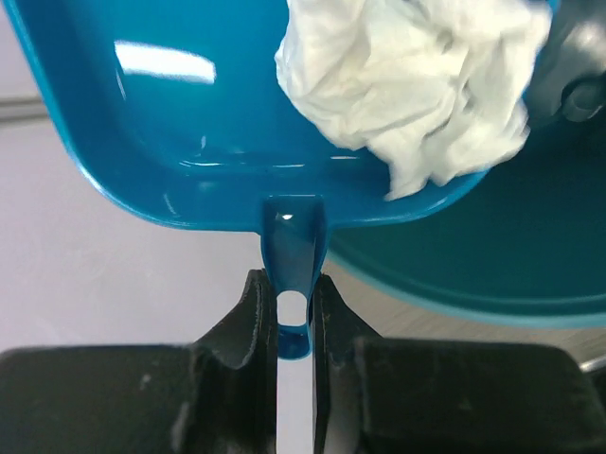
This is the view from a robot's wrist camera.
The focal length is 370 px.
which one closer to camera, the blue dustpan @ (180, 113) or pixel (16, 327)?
the blue dustpan @ (180, 113)
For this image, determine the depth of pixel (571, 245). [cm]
Roughly 17.2 centimeters.
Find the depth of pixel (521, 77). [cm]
The depth is 8.4 centimeters.
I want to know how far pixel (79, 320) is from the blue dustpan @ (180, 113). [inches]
They're about 15.7 inches apart.
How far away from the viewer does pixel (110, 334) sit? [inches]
Close to 16.8 inches.
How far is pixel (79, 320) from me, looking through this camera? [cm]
Close to 41.5 centimeters.
